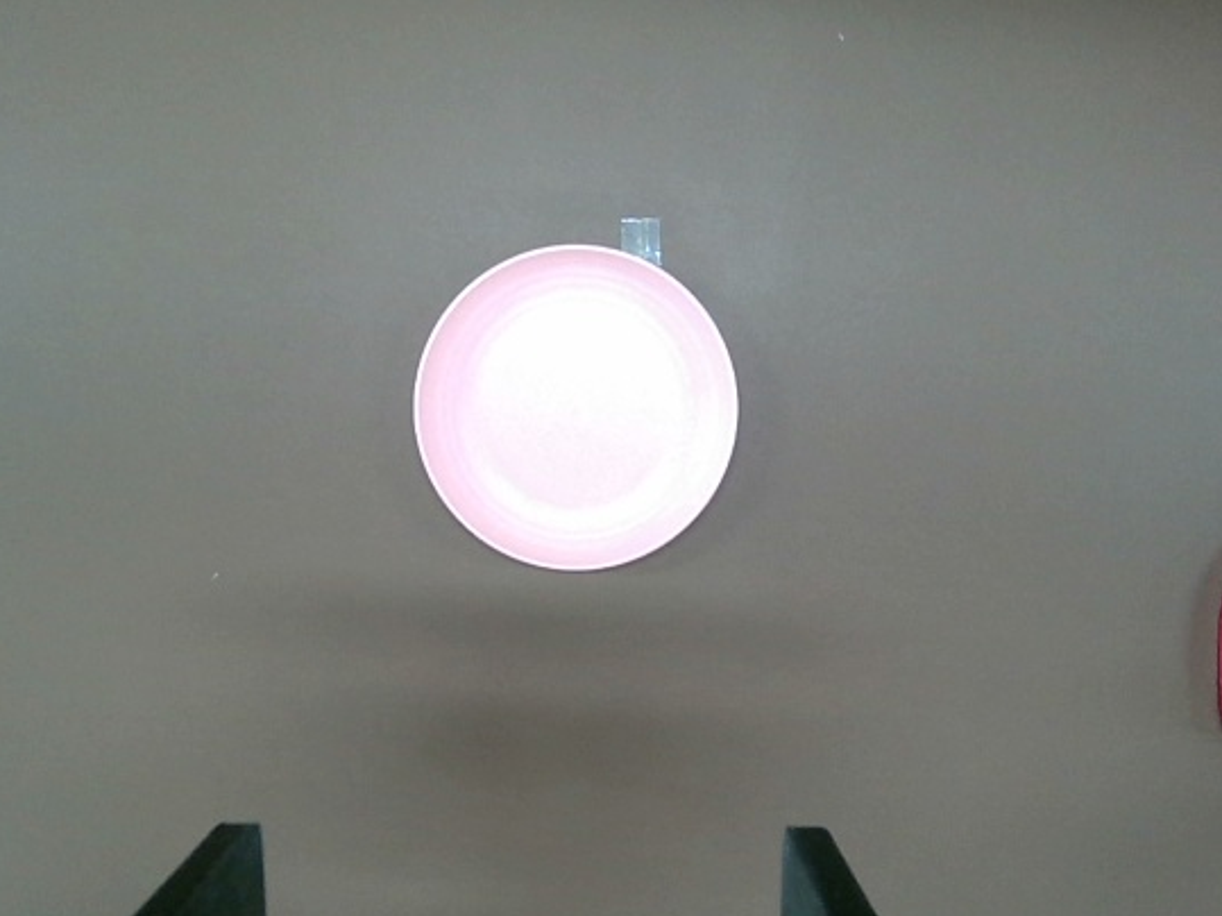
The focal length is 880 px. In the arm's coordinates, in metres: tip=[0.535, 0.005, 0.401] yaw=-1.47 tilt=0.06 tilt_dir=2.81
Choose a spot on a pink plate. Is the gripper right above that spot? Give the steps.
Pink plate: pixel (576, 406)
Where the gripper would land: (580, 522)
Gap right in the picture ≈ -0.001 m
Gap up in the picture ≈ 0.072 m
Picture right, in the arm's axes = (cos(yaw), sin(yaw)) = (cos(-1.47), sin(-1.47)) = (0.101, -0.995)
Picture up, in the arm's axes = (-sin(yaw), cos(yaw)) = (0.995, 0.101)
Move = gap right * picture right + gap up * picture up = -0.001 * (0.101, -0.995) + 0.072 * (0.995, 0.101) = (0.072, 0.008) m
Goal = tip + move = (0.535, 0.005) + (0.072, 0.008) = (0.607, 0.013) m
Distance to move = sqrt(0.072^2 + 0.008^2) = 0.072 m
Lined up (within 0.02 m)? 0.072 >= 0.02, so no
